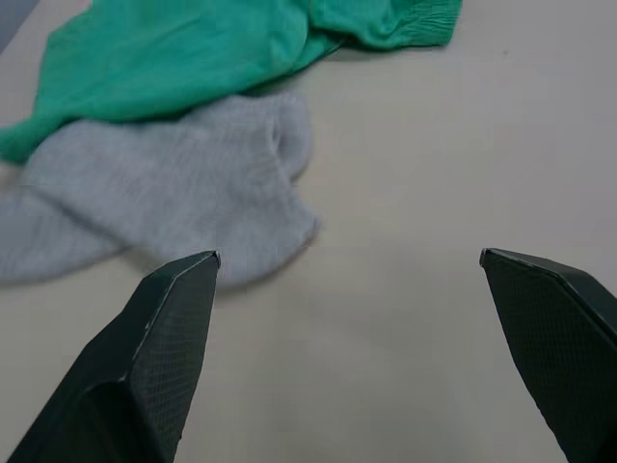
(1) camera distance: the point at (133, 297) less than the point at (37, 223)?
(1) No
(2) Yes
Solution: (2) Yes
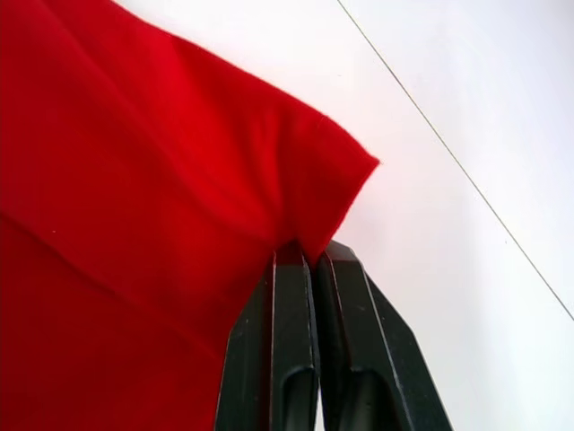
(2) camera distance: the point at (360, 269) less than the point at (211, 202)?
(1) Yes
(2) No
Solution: (1) Yes
